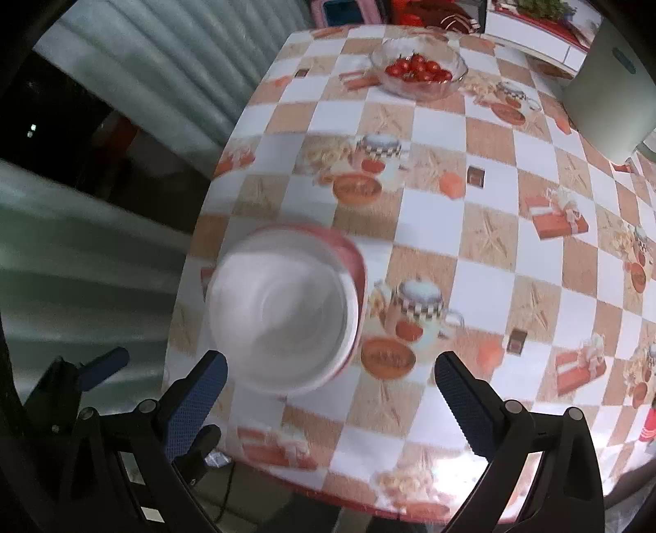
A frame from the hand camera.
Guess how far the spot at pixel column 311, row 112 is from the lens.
27.9 cm.

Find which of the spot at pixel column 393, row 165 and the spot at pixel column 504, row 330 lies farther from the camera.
The spot at pixel column 393, row 165.

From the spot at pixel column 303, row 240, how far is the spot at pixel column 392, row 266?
9.1 cm.

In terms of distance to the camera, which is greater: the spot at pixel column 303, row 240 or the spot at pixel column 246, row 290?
The spot at pixel column 246, row 290.

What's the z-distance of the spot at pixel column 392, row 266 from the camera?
23.1 cm.

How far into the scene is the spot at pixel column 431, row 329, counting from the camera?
21.4 cm.

